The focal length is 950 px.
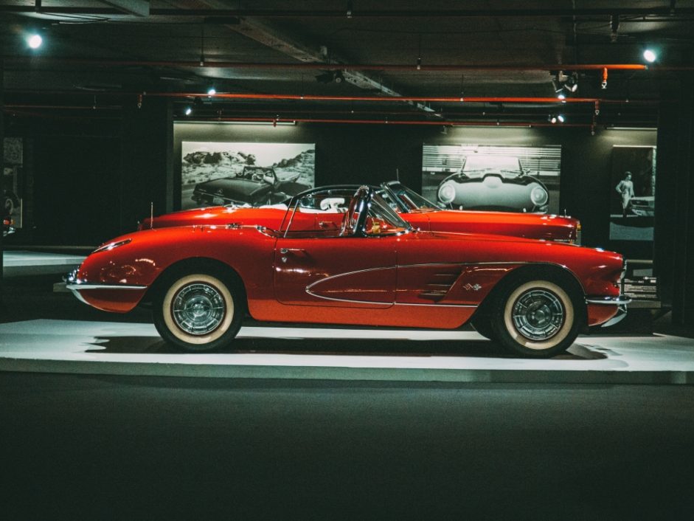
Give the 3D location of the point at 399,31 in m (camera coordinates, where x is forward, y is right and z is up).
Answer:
(14.64, 0.81, 3.52)

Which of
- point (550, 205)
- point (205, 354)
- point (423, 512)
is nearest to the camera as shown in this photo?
point (423, 512)

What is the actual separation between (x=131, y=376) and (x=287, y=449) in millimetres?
2941

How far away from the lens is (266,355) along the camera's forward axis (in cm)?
896

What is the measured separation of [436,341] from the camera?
401 inches

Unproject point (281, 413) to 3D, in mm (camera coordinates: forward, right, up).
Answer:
(6751, -466, -1086)

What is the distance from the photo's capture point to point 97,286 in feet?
29.4

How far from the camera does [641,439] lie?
6.10 metres

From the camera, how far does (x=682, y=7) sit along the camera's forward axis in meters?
11.5

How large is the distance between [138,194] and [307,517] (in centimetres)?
1907

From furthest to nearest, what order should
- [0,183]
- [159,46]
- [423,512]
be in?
1. [159,46]
2. [0,183]
3. [423,512]

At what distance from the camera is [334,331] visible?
35.5 ft

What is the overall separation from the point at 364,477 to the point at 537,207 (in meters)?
23.7

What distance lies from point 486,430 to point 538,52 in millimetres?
11455

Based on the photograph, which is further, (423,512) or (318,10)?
(318,10)

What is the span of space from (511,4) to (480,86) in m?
10.1

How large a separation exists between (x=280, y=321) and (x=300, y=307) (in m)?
0.25

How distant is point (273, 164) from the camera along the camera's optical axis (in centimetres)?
2858

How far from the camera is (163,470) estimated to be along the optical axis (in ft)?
17.1

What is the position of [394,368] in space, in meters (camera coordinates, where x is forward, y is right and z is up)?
(8.23, 0.42, -0.94)

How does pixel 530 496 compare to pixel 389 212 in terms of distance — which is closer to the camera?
pixel 530 496

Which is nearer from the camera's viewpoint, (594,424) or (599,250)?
(594,424)

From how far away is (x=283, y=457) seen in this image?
551 cm
